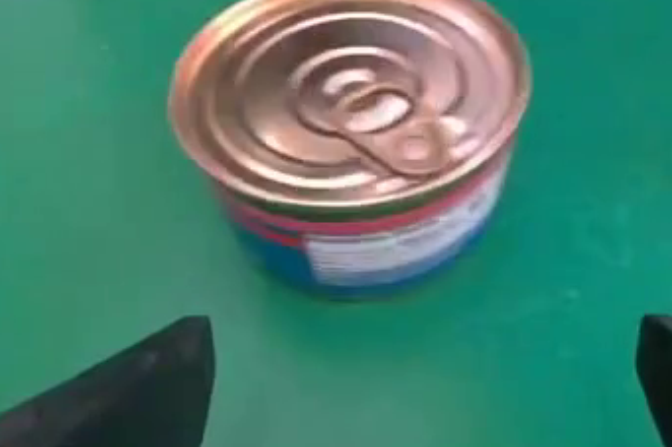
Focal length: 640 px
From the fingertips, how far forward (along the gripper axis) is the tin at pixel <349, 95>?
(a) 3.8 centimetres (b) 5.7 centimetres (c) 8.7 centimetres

(b)

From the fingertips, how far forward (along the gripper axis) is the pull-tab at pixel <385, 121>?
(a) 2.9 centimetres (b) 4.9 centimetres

(b)

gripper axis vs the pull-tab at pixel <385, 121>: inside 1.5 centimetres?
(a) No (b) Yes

(a)

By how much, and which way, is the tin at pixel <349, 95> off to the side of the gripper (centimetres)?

Left 1.5 centimetres.

